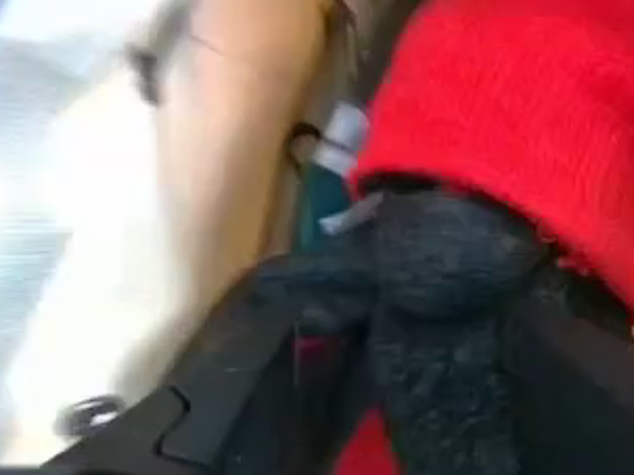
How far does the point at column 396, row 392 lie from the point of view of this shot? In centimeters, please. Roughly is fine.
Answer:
10 centimeters.
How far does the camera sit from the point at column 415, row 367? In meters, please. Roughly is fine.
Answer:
0.10 meters.
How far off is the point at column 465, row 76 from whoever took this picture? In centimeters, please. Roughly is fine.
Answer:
11 centimeters.
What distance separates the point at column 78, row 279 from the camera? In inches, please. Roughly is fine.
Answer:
9 inches.
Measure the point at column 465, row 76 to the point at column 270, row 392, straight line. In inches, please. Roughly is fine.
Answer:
2 inches.
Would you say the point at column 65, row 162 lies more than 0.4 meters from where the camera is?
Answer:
No.
